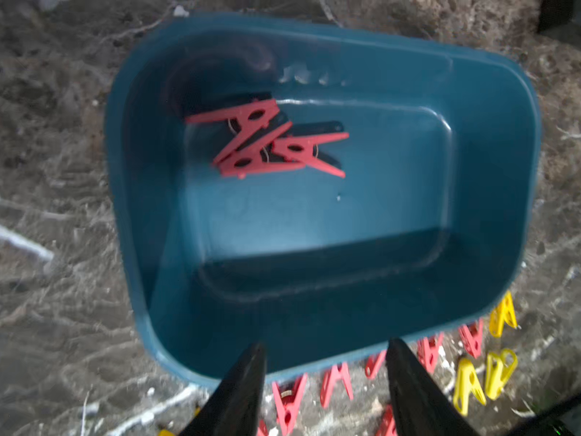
Prompt: To line the hand up with the red clothespin at (330, 377), how far left or right, and how far up or down? Answer in cm.
Response: right: 0.6; down: 12.7

Prompt: As seen by the hand camera, should the hand move up or down to line up on the yellow clothespin at (499, 371)?
Response: down

Prompt: Need the left-right offset of the yellow clothespin at (499, 371) wrt the fingertips. Answer in cm.
Response: right: 20.3

Prompt: Measure how far the red peg at (470, 332) is from the gripper's fingertips. Answer in cm.
Response: 25.2

Prompt: how far forward along the gripper's axis is the yellow clothespin at (499, 371) relative to the finger tips
Answer in cm.
Response: 11.0

Prompt: find the forward offset of the red clothespin at (330, 377) from the fingertips along the tool axis
Answer in cm.
Response: 6.6

